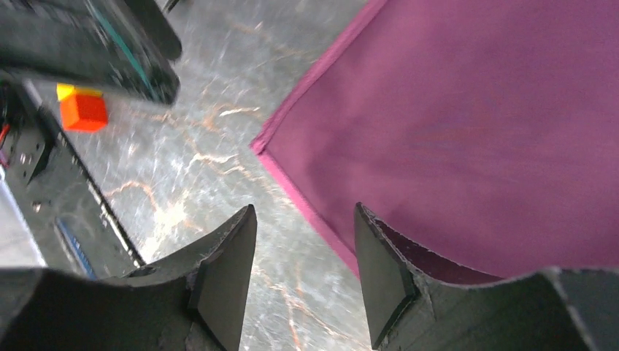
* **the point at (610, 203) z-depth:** 13 centimetres.
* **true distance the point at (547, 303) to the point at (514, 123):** 14 centimetres.
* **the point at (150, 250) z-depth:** 27 centimetres.
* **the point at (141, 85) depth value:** 12 centimetres.
